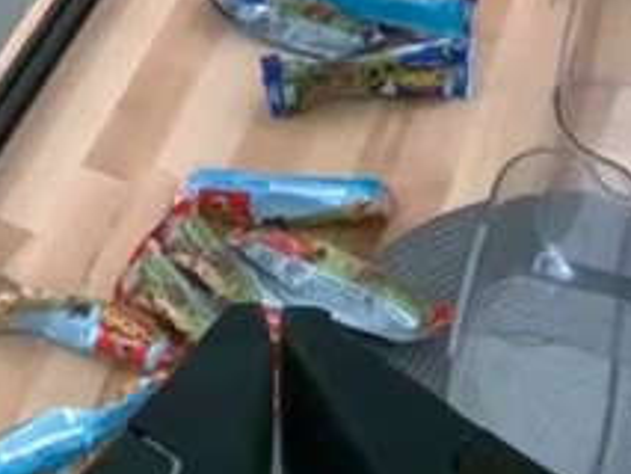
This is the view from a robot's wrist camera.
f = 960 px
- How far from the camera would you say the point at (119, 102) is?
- Roughly 0.615 m
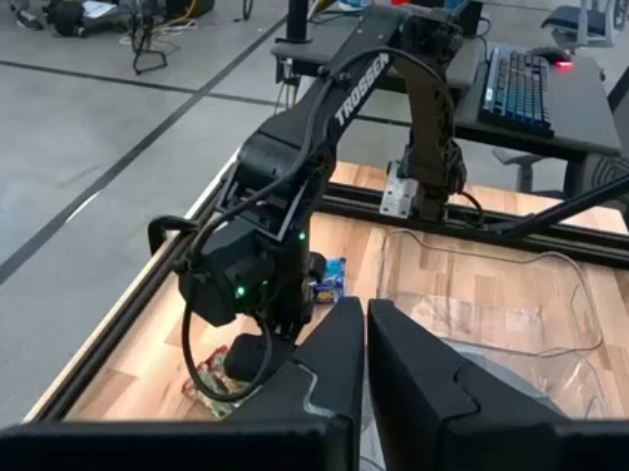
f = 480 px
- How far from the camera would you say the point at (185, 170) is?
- Roughly 2.435 m
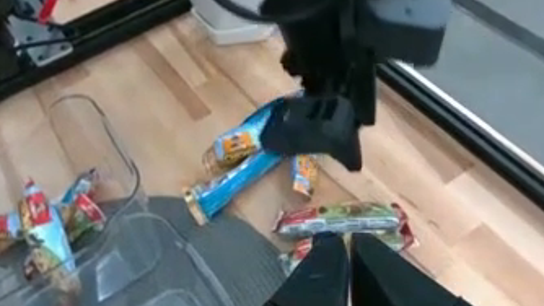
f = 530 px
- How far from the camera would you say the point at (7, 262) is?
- Roughly 0.538 m
